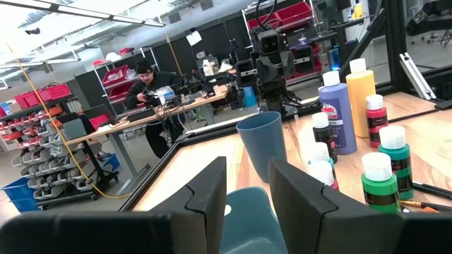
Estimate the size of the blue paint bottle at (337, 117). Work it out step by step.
Physical size ≈ 16.7 cm
Endpoints: (329, 72), (344, 154)
Apparent size = sqrt((344 - 329)^2 + (154 - 72)^2) = 83 px
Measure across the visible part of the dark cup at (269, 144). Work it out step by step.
Physical size ≈ 7.1 cm
Endpoints: (249, 153), (283, 138)
Apparent size = sqrt((283 - 249)^2 + (153 - 138)^2) = 37 px
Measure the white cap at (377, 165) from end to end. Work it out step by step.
Physical size ≈ 3.2 cm
Endpoints: (377, 152), (377, 180)
Apparent size = 180 - 152 = 28 px
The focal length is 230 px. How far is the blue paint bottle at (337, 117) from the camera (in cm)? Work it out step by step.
Depth = focal length * physical size / apparent size = 230 * 16.7 / 83 = 46.3 cm
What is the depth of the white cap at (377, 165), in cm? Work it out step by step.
Depth = focal length * physical size / apparent size = 230 * 3.2 / 28 = 26.3 cm
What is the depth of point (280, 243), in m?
0.305
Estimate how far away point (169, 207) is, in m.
0.062
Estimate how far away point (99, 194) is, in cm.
296.0
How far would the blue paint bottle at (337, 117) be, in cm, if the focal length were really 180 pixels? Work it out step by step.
Depth = focal length * physical size / apparent size = 180 * 16.7 / 83 = 36.2 cm
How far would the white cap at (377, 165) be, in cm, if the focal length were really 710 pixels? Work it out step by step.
Depth = focal length * physical size / apparent size = 710 * 3.2 / 28 = 81.1 cm
